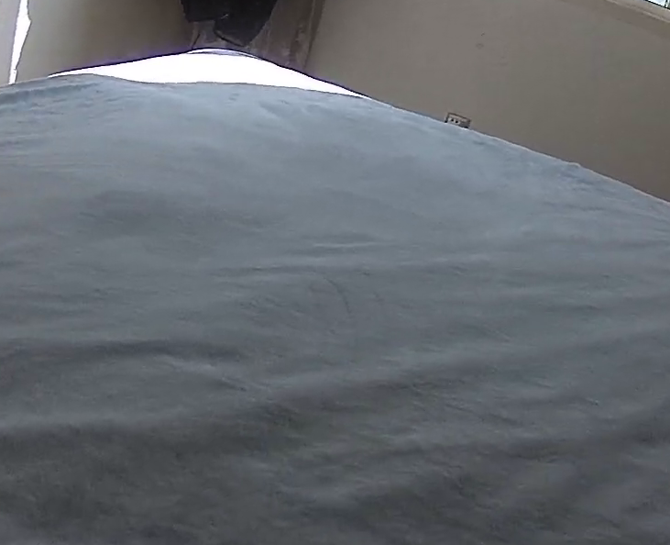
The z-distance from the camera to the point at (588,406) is 16.0 in.
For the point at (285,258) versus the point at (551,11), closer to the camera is the point at (285,258).
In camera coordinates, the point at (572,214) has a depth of 36.2 in.
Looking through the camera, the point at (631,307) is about 24.4 in away.
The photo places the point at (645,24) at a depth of 83.6 in.
